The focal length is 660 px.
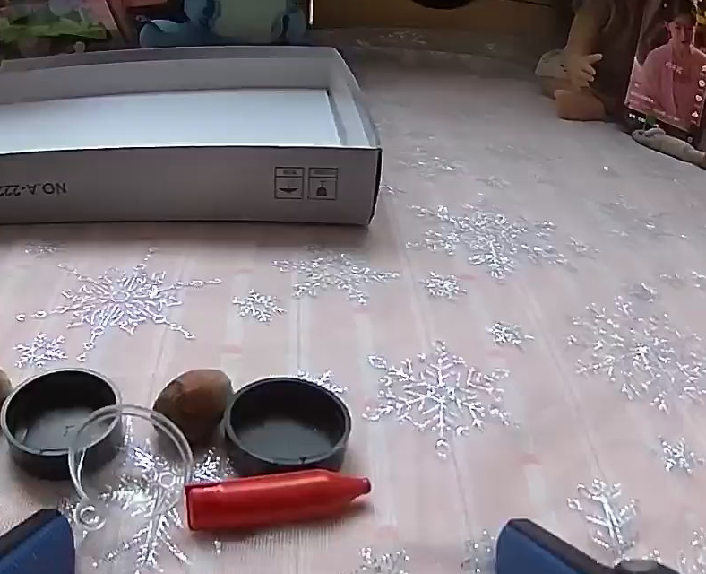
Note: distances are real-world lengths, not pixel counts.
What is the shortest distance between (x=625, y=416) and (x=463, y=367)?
0.183 ft

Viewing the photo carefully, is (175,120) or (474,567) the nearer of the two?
(474,567)

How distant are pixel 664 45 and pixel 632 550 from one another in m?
0.451

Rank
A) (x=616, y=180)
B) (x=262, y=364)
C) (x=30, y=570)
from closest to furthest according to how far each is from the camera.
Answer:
(x=30, y=570), (x=262, y=364), (x=616, y=180)

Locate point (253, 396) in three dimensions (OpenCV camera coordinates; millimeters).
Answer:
(-28, 30, 182)

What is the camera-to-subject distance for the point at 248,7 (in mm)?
486

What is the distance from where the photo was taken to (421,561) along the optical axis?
147mm

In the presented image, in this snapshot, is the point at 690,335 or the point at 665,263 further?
the point at 665,263

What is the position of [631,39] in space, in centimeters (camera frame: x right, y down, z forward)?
(22.8, -20.6, 48.7)

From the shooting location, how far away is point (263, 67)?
1.521ft

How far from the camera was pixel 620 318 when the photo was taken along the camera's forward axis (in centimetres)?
24.9

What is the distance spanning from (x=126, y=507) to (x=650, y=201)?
0.332 meters

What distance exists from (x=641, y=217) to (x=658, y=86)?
8.11 inches

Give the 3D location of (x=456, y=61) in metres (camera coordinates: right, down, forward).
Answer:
(0.097, -0.207, 0.585)

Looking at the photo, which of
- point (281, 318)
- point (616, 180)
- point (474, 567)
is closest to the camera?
point (474, 567)

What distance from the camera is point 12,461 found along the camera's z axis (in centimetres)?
15.8

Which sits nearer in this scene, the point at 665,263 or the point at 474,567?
the point at 474,567

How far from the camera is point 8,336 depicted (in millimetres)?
204

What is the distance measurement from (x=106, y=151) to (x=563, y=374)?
0.196m

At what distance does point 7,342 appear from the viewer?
202 mm

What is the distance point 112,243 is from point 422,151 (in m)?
0.195

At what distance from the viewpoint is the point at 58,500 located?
0.491 ft

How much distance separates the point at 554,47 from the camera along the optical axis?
1.956ft
